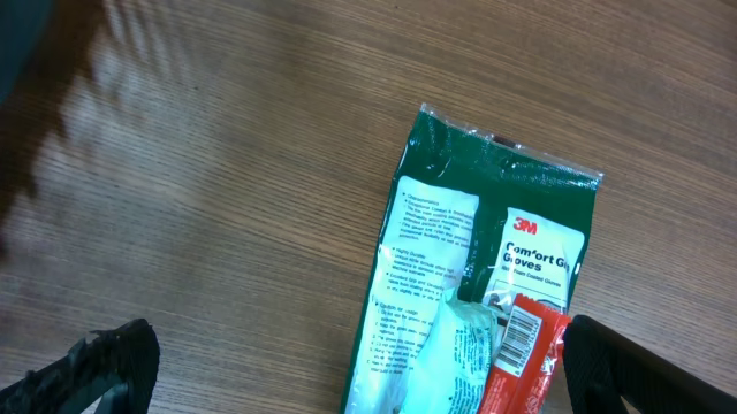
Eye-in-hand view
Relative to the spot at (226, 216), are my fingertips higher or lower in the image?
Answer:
lower
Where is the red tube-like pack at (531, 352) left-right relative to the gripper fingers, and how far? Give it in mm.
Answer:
right: 82
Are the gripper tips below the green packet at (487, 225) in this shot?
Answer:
yes
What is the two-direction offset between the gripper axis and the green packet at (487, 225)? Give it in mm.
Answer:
right: 73, then down: 39
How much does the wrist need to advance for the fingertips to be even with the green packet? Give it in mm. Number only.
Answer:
131
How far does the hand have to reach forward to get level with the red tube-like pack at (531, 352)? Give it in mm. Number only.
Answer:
65
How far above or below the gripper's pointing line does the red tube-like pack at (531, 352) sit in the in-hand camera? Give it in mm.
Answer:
down: 75
